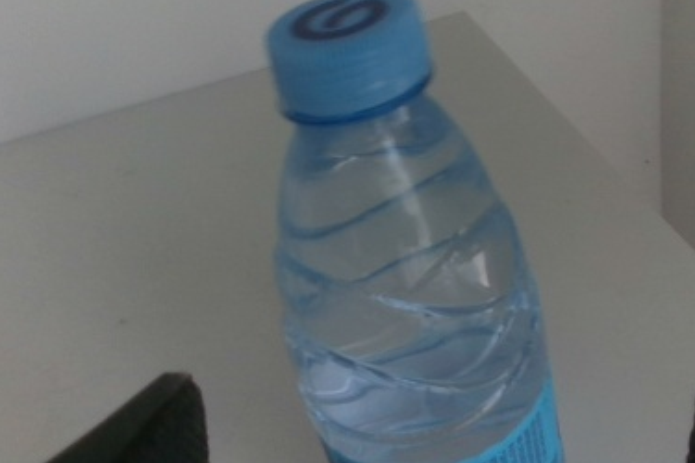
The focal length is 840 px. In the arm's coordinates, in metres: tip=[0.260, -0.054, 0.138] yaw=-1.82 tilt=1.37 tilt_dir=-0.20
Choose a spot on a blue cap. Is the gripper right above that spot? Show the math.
Blue cap: pixel (349, 47)
Going straight down, the gripper lands: below the image
Offset right in the image: about -0.010 m
Offset up in the image: about 0.060 m
Image right, in the arm's axes = (cos(yaw), sin(yaw)) = (cos(-1.82), sin(-1.82)) = (-0.247, -0.969)
Image up, in the arm's axes = (-sin(yaw), cos(yaw)) = (0.969, -0.247)
Move = offset right * image right + offset up * image up = -0.010 * (-0.247, -0.969) + 0.060 * (0.969, -0.247) = (0.061, -0.005) m
Target = tip + move = (0.260, -0.054) + (0.061, -0.005) = (0.321, -0.059) m
Distance to move = sqrt(0.061^2 + (-0.005)^2) = 0.061 m
Lined up (within 0.02 m)? 0.061 >= 0.02, so no
